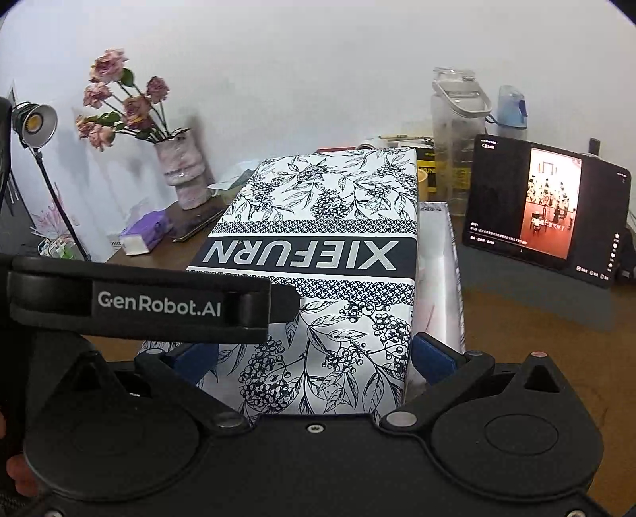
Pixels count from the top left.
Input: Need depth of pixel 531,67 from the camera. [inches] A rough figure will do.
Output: The camera is 16 in from pixel 531,67.
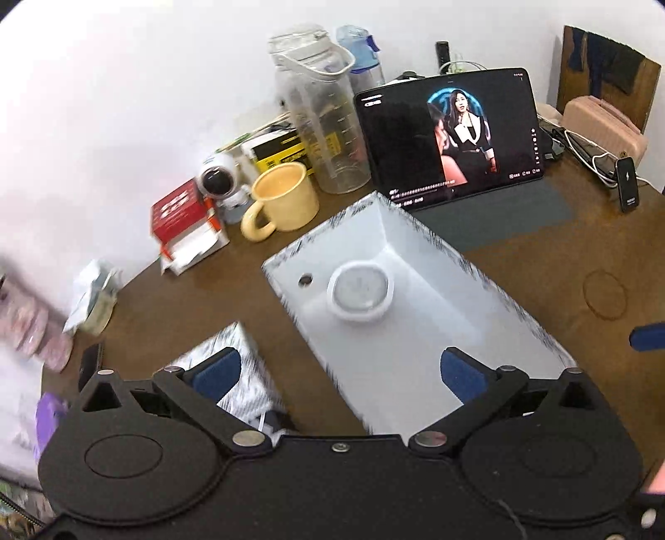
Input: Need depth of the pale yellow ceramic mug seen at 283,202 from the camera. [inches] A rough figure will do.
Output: The camera is 18 in from the pale yellow ceramic mug seen at 283,202.
